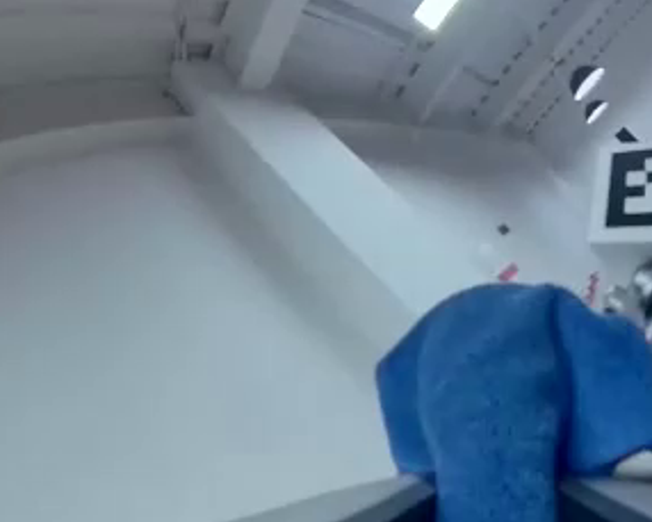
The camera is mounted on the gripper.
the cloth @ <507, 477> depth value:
0.07 metres
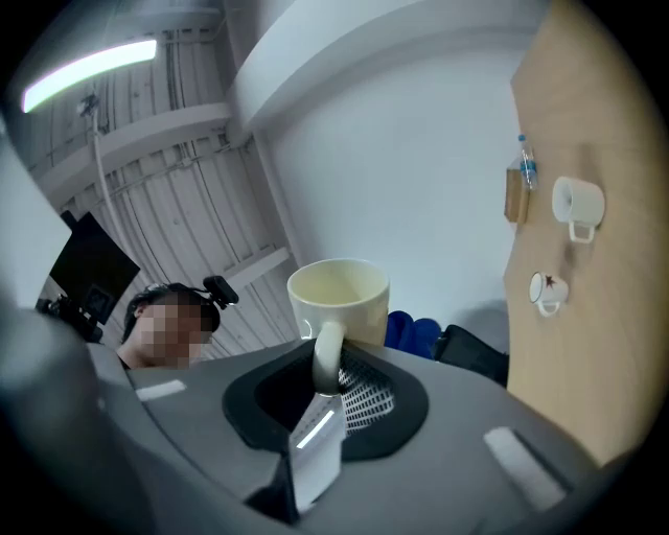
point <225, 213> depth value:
1.47 metres
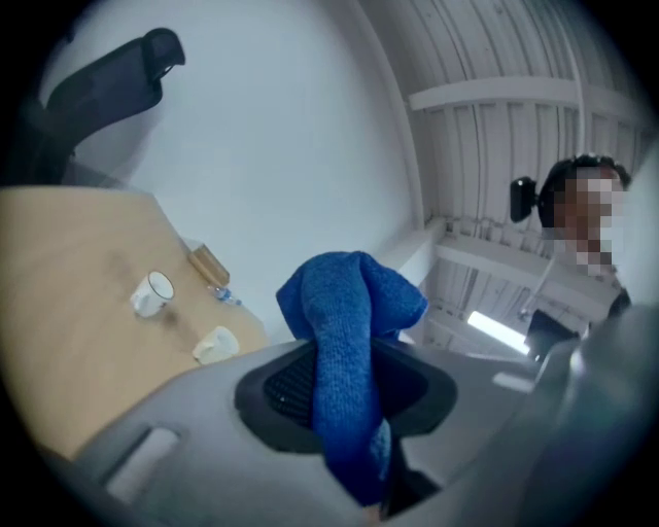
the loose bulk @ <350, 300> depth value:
0.10 metres
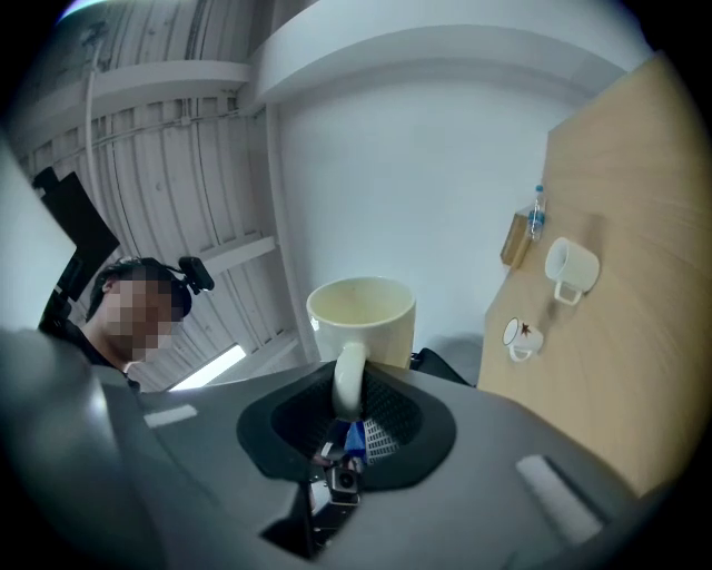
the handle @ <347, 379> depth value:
0.09 metres
